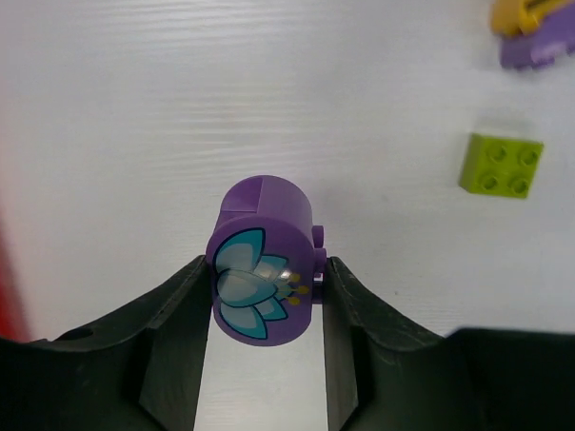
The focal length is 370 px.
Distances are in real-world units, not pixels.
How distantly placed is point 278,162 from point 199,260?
0.335 ft

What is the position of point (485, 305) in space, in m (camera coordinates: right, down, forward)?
(0.130, 0.060, 0.246)

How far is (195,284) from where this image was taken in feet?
0.379

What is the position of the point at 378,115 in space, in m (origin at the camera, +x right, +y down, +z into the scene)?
(0.051, -0.056, 0.210)

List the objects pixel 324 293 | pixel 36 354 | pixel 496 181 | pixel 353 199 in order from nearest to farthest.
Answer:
pixel 36 354 < pixel 324 293 < pixel 496 181 < pixel 353 199

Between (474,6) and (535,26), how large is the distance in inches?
1.41

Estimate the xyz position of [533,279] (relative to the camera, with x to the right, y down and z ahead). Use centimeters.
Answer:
(15.6, 4.0, 23.7)

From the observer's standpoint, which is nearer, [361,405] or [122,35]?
[361,405]

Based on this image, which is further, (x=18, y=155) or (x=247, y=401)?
(x=247, y=401)

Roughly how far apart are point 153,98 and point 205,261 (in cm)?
12.7

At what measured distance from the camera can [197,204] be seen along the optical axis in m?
0.236

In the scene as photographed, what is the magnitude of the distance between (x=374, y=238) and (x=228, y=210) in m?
0.133

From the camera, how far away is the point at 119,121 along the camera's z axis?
22.2 centimetres

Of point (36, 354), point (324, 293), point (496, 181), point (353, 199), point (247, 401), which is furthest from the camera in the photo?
point (247, 401)

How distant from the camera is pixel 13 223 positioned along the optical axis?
9.89 inches

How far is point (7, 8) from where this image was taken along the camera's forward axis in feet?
0.672

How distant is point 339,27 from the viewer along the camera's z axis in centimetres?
19.7

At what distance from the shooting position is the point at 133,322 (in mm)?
81

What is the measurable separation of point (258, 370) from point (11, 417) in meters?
0.256

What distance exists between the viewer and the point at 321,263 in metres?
0.131

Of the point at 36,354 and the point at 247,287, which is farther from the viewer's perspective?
the point at 247,287

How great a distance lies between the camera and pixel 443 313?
0.820 feet

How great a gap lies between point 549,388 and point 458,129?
20.3cm
